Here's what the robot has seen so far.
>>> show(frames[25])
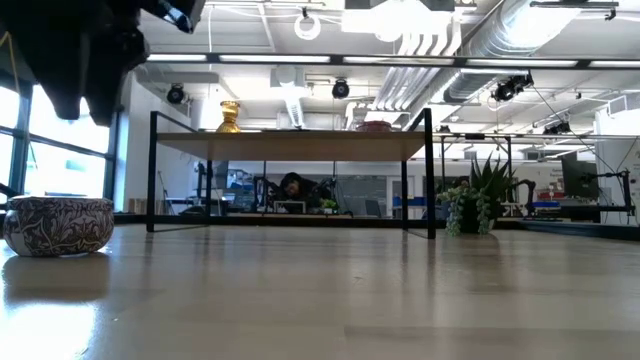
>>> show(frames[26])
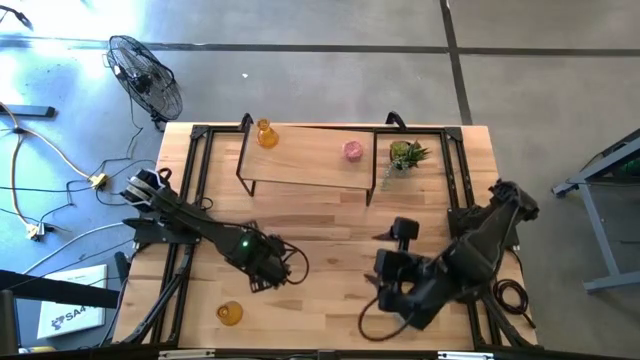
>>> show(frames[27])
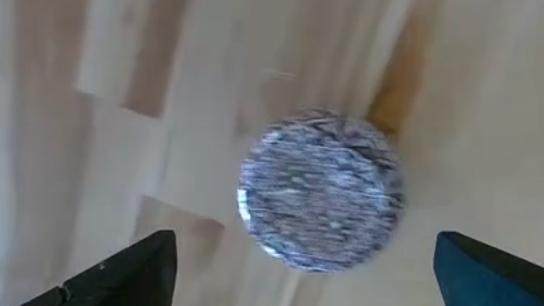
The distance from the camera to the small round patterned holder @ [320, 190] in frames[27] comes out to 16.6 cm.
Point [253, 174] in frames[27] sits 17.1 cm from the camera.
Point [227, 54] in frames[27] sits 19.8 cm from the camera.
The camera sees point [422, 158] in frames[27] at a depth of 19.6 cm.
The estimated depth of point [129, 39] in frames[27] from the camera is 20.3 cm.
